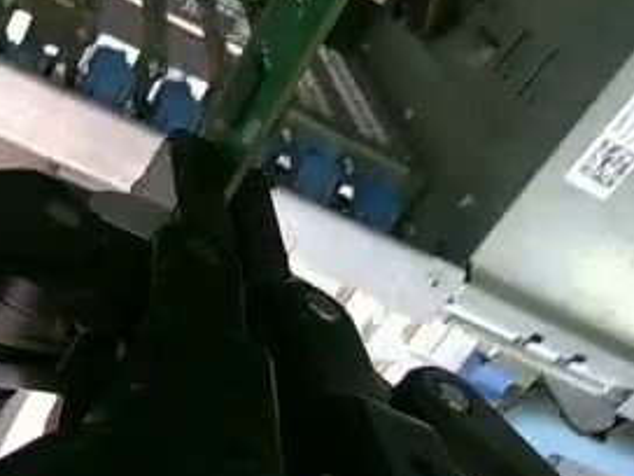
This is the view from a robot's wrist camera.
- pixel (604, 197) depth (from camera): 24 centimeters
- nearest pick (pixel (416, 115), pixel (203, 241)): pixel (203, 241)
- pixel (350, 115) compared to pixel (294, 316), nearer: pixel (294, 316)
- camera-to-pixel (453, 339) distance: 27 centimeters
- pixel (203, 241) ↔ pixel (604, 197) distance: 13 centimeters
- Distance (pixel (453, 339), pixel (294, 316)): 15 centimeters
